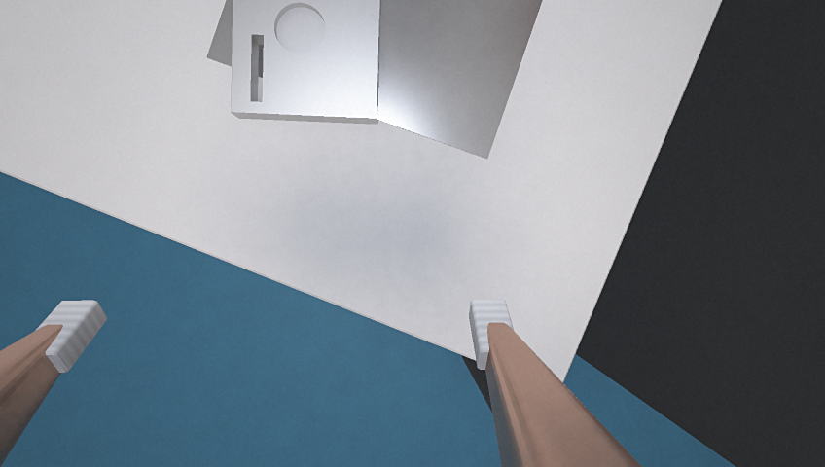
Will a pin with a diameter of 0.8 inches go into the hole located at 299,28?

Yes

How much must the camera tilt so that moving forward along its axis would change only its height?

4 degrees

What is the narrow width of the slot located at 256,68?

0.3 inches

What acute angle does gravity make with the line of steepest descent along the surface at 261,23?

90 degrees

